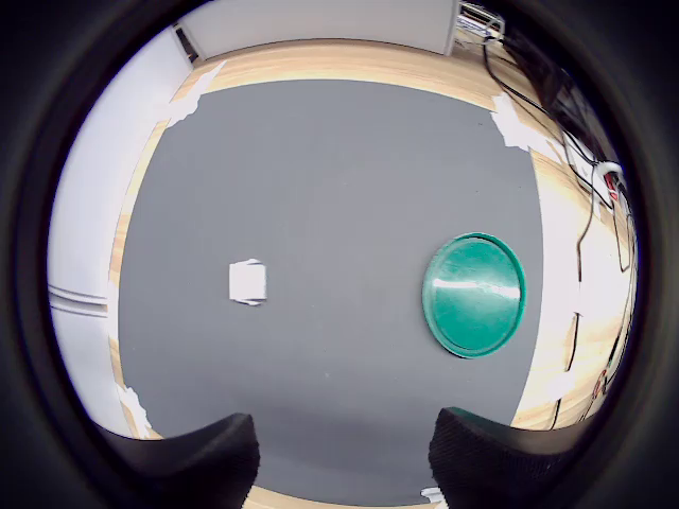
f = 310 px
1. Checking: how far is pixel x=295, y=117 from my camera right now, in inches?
Roughly 8.8 inches.
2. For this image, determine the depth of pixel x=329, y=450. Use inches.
Roughly 7.0 inches.
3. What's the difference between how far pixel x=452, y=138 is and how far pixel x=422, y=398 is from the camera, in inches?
Roughly 1.2 inches.
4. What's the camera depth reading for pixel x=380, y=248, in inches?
Roughly 7.9 inches.
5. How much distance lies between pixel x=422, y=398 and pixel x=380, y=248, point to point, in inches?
Roughly 4.3 inches.
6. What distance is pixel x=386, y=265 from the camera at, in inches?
Roughly 7.8 inches.
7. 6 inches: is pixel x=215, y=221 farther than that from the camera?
Yes.
